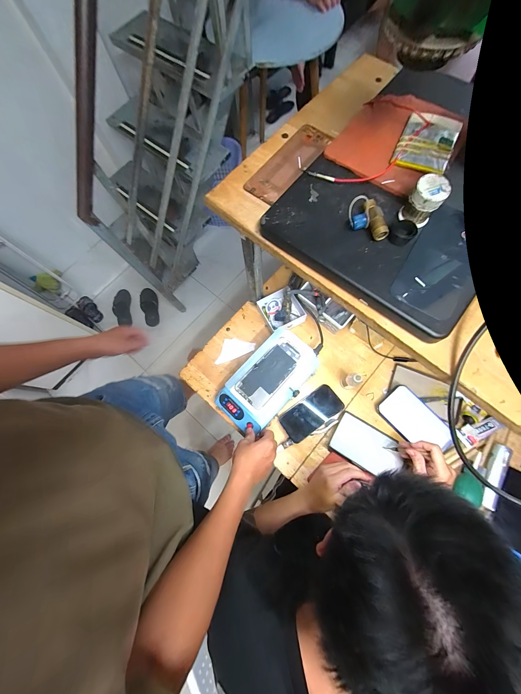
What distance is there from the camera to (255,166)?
1.208 ft

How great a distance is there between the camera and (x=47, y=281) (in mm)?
1484

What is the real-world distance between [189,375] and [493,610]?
0.641 m

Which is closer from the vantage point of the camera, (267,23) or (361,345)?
(361,345)

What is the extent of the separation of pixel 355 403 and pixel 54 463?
0.608 m

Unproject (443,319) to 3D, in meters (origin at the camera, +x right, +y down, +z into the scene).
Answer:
(0.197, -0.030, 0.272)

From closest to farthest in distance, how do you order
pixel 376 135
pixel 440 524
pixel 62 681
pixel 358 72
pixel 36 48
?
pixel 62 681
pixel 440 524
pixel 376 135
pixel 358 72
pixel 36 48

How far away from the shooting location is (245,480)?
457mm

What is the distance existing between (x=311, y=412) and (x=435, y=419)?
29.8cm

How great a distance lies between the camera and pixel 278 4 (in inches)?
38.72

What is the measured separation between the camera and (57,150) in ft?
4.519

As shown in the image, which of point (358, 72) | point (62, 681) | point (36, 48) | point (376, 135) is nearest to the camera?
point (62, 681)

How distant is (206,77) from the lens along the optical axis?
2.983 ft

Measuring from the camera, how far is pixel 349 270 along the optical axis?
29.7 centimetres

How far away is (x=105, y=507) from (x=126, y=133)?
5.168ft

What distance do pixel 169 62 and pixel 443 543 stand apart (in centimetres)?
148.5

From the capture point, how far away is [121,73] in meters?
1.151

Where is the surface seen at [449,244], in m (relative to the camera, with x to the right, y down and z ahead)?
(0.222, -0.120, 0.297)

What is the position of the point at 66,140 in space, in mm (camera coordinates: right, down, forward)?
(-1030, -1095, 1344)

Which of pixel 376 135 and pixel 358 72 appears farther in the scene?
pixel 358 72

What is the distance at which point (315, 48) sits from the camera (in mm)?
953

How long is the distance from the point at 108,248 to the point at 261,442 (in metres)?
1.846

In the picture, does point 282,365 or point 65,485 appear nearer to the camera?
point 65,485
